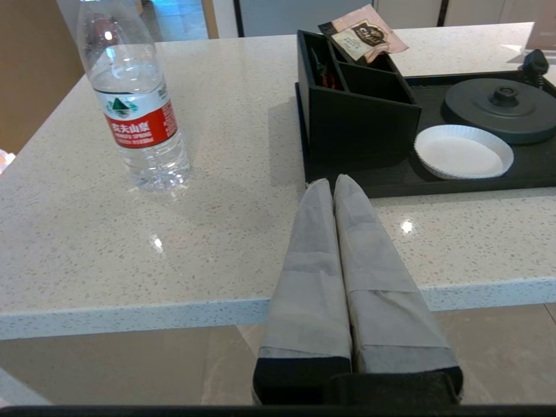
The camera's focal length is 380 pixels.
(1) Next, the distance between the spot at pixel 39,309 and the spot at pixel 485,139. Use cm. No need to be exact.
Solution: It's about 48 centimeters.
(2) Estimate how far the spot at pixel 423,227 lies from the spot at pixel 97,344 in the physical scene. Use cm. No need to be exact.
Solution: Best guess: 48 centimeters.
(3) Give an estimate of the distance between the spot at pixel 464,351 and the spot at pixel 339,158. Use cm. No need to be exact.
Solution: 108 centimeters
